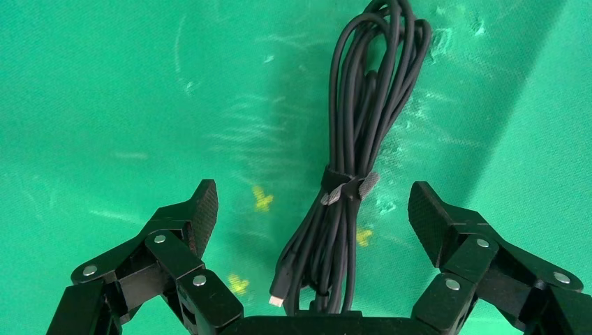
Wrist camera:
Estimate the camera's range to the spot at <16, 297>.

~21.7 centimeters

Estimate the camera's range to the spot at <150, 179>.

~19.2 centimeters

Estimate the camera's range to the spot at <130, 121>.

~18.5 centimeters

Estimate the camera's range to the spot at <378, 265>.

~19.2 centimeters

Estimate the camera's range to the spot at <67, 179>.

~19.6 centimeters

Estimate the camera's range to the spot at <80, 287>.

~8.5 centimeters

